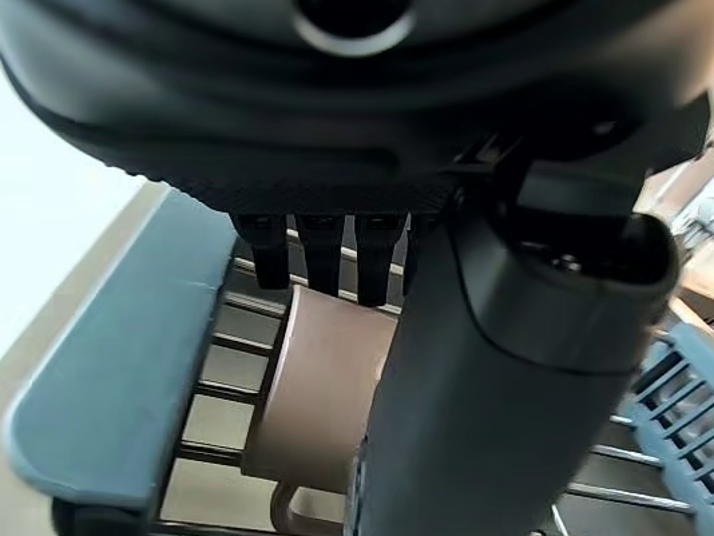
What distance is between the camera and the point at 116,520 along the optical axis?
6.5 cm

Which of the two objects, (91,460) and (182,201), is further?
(182,201)

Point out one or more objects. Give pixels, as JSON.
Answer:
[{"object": "cup", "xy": [317, 393]}]

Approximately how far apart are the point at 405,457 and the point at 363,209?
0.048 meters

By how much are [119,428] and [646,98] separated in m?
0.095

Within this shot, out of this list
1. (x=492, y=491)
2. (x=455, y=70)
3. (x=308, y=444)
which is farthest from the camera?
(x=308, y=444)

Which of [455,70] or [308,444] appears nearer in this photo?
[455,70]

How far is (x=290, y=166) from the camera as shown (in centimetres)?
6.4

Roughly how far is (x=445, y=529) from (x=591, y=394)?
4.0cm

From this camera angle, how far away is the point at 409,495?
0.076 metres

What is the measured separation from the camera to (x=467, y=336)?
0.206 ft

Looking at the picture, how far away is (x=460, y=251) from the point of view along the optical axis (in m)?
0.064

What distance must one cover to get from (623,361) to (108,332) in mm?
91

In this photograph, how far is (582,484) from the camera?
198mm

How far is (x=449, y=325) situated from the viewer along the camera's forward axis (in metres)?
0.065

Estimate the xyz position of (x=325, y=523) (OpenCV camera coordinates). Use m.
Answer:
(-0.008, 0.066, 0.101)

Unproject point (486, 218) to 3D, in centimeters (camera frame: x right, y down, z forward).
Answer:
(1.9, -0.7, 6.1)

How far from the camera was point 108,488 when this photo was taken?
6.5cm
